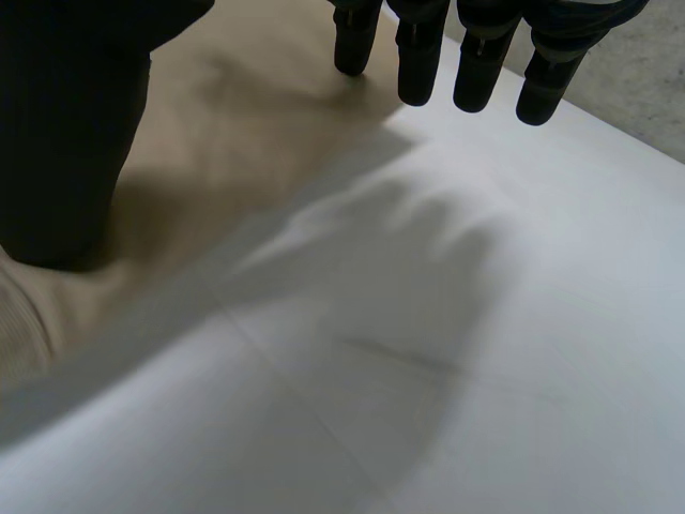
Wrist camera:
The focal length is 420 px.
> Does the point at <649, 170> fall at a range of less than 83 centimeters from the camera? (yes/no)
Yes.
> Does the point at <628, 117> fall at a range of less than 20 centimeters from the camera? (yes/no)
No.
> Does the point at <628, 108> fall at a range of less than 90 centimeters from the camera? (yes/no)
Yes.
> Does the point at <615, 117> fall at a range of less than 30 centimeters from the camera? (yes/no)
No.
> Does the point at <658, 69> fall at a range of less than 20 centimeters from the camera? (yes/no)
No.
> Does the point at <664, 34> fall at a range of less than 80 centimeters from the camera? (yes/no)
Yes.
